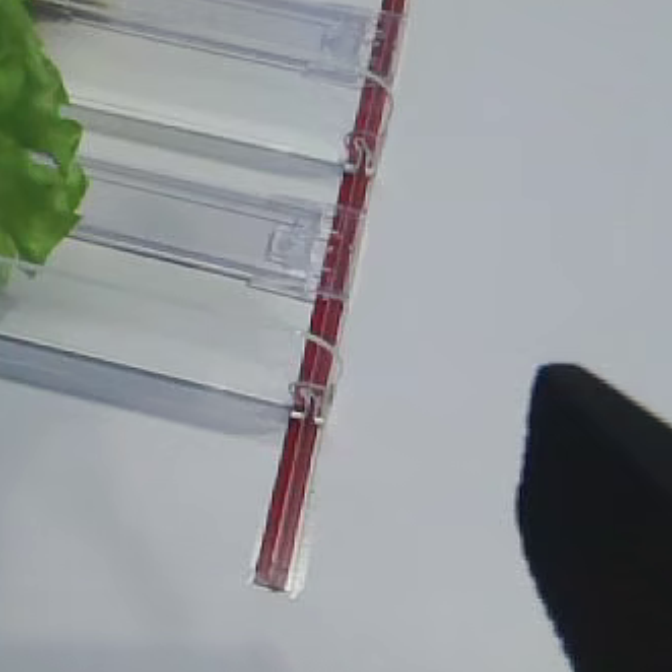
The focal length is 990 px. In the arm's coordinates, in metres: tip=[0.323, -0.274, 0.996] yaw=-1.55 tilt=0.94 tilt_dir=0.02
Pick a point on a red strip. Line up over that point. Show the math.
Red strip: at (356, 173)
Going straight down, the gripper lands at: (216, 650)
Gap right in the image ≈ 0.054 m
Gap up in the image ≈ 0.173 m
Image right, in the arm's axes = (cos(yaw), sin(yaw)) = (cos(-1.55), sin(-1.55)) = (0.021, -1.000)
Image up, in the arm's axes = (-sin(yaw), cos(yaw)) = (1.000, 0.021)
Move = gap right × image right + gap up × image up = 0.054 × (0.021, -1.000) + 0.173 × (1.000, 0.021) = (0.174, -0.050) m
New position = tip + move = (0.323, -0.274) + (0.174, -0.050) = (0.497, -0.324) m
Distance to move = √(0.174² + (-0.050)²) = 0.181 m
Lined up before the move (within 0.02 m)? 0.181 ≥ 0.02, so no
